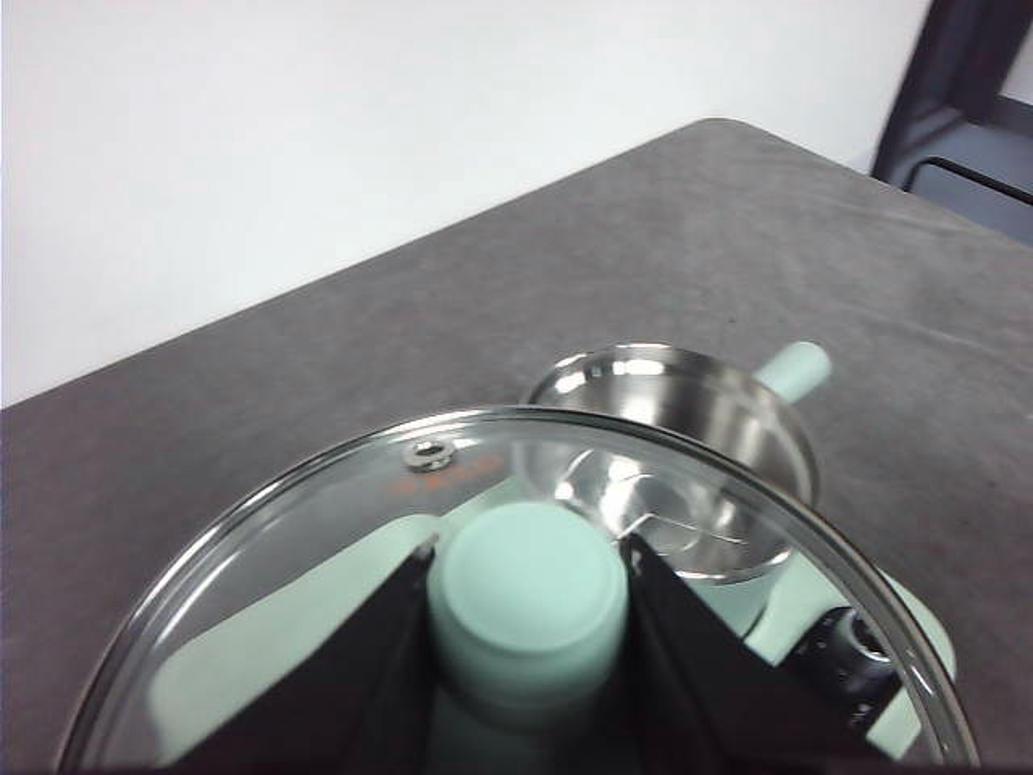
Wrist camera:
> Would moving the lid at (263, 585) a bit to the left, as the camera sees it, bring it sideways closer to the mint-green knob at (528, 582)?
No
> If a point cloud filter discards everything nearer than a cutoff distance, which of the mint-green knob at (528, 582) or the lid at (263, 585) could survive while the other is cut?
The lid
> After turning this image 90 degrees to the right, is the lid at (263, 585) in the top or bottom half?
Top
